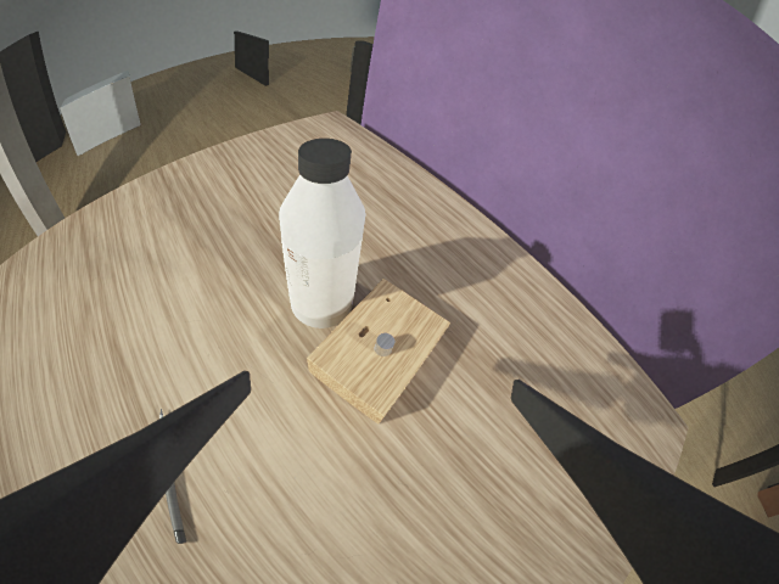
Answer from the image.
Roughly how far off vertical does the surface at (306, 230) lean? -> 27°
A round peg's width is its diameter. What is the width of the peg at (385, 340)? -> 1.3cm
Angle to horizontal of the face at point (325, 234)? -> 63°
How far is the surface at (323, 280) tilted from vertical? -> 0°
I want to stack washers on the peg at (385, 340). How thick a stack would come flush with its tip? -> 1.3cm
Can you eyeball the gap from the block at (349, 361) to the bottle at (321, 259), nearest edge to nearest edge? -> 0.8cm
